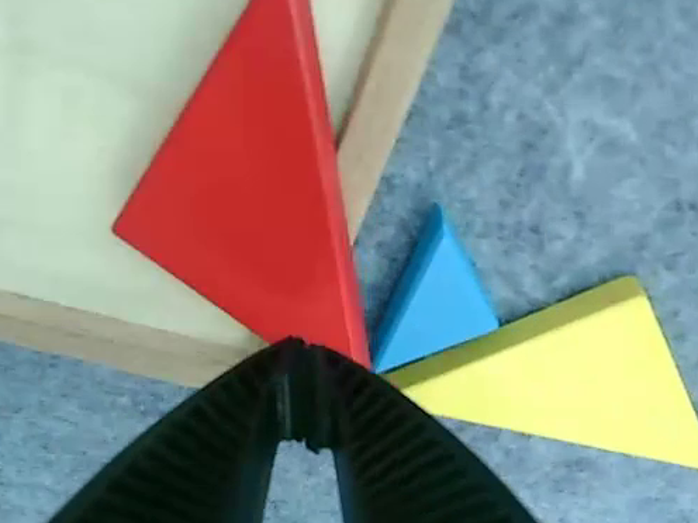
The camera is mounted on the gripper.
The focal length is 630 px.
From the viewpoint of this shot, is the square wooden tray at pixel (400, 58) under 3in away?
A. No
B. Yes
A.
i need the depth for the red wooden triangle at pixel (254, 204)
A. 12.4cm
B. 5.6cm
A.
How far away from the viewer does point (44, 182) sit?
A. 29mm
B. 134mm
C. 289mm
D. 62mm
B.
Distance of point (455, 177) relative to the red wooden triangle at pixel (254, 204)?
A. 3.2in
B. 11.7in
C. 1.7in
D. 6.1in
C.
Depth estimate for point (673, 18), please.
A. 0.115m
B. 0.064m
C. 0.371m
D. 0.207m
A.
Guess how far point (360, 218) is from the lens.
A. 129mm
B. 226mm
A.
